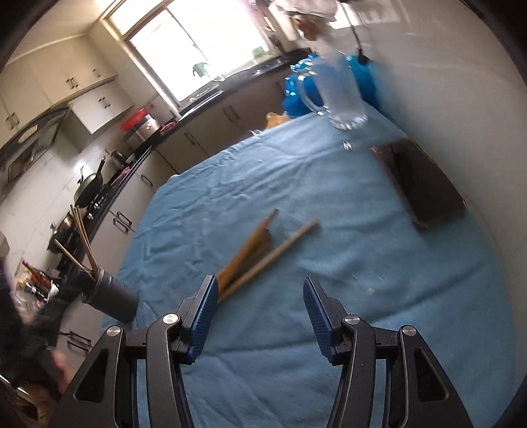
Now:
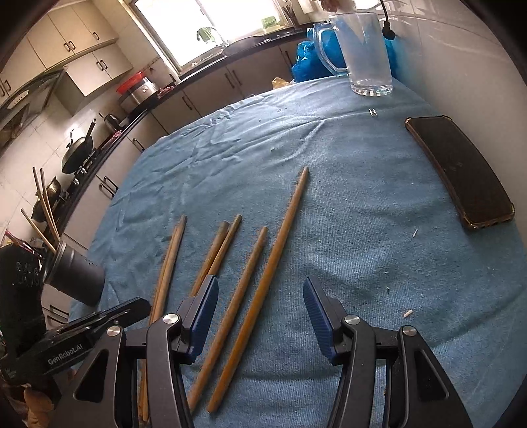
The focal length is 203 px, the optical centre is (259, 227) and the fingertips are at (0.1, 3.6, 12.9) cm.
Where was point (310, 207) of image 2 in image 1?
[300, 229]
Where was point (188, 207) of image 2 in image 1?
[210, 237]
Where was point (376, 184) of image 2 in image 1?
[348, 206]
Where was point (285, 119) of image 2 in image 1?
[279, 160]
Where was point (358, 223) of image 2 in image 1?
[334, 236]
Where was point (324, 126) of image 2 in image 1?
[310, 164]
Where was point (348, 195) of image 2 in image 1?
[328, 217]
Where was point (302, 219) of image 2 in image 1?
[294, 238]
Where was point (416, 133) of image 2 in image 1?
[381, 159]
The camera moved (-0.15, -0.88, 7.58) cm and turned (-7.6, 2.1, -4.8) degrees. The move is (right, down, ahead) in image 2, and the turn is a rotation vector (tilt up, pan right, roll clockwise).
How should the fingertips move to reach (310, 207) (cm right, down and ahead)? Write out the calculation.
Match in image 1: (300, 229)
Lens distortion: small
Without the rotation = (300, 229) rotated by (7.6, -2.1, 4.8) degrees = (293, 205)
Parallax in x = 293 - 310 = -17 px
Pixels from centre = 293 - 259 = 34 px
Depth = (focal length * move right - pixels from centre * move ahead) / parallax = (203 * (-0.15) - 34 * 7.58) / (-17) = (-30.45 - 257.72) / (-17) = -288.17 / (-17) = 17.0 cm
Right of the camera = (x - centre x) * depth / focal length = (310 - 259) * 17.0 / 203 = 4.3 cm
Down from the camera = (y - centre y) * depth / focal length = (207 - 227) * 17.0 / 203 = -1.7 cm
Offset = (right, down, depth) - fingertips = (4.3, -1.7, 17.0) - (0.1, 3.6, 12.9) = (4.2, -5.3, 4.1) cm
Is that point where the fingertips would close? no
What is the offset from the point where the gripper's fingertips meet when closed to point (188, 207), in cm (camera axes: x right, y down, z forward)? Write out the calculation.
Match in image 1: (210, 237)
Lens distortion: too large to triangulate
Estimated depth ≈ 24.7 cm
Right of the camera ≈ -9.1 cm
Down from the camera ≈ -2.5 cm
Offset = (right, down, depth) - fingertips = (-9.1, -2.5, 24.7) - (0.1, 3.6, 12.9) = (-9.2, -6.1, 11.8) cm
Is that point where the fingertips would close? no
